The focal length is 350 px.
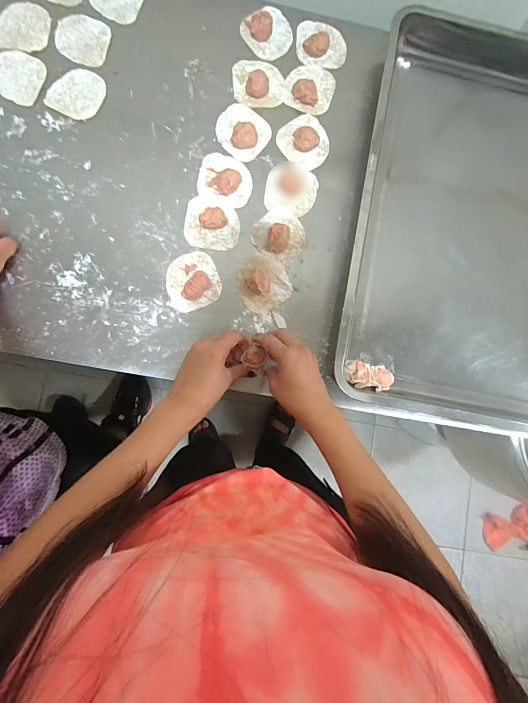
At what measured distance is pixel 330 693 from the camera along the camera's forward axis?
13.5 cm

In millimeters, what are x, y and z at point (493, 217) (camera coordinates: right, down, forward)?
(371, -217, 571)

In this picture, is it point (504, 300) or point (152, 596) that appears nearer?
point (152, 596)

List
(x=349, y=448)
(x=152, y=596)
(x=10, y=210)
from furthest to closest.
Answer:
(x=10, y=210)
(x=349, y=448)
(x=152, y=596)

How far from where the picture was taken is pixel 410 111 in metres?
0.57

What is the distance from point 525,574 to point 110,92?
1834 millimetres

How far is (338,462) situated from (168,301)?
1.015ft

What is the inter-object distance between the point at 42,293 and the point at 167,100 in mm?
336

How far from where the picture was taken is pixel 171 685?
0.426 feet

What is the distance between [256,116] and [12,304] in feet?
1.45

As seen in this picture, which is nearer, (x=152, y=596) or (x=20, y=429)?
(x=152, y=596)

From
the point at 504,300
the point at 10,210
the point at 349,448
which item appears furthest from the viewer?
the point at 504,300

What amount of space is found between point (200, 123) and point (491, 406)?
1.974 feet

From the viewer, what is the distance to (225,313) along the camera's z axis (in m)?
0.50

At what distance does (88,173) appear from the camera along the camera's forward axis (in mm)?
500

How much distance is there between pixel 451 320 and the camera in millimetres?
540

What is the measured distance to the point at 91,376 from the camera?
1.22 meters

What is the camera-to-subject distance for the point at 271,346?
433mm

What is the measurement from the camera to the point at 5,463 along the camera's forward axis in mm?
426

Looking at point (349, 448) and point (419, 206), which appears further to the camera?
point (419, 206)

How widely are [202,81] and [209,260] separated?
0.28m

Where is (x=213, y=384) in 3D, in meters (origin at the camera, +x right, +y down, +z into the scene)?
(-0.059, 0.038, 0.415)

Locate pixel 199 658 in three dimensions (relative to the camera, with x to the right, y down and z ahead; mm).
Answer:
(-25, 119, 137)
